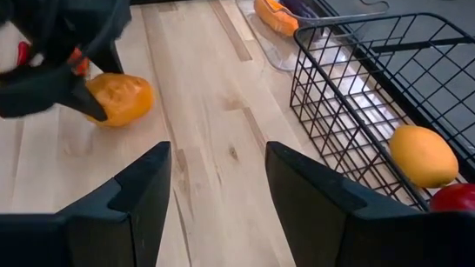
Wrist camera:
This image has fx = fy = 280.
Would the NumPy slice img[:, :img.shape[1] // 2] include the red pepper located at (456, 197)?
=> no
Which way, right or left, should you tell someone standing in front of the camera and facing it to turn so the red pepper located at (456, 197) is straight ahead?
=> left
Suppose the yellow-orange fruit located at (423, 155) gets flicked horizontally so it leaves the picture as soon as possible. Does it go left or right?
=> right
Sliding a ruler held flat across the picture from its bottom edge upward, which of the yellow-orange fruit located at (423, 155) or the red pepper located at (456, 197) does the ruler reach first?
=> the red pepper
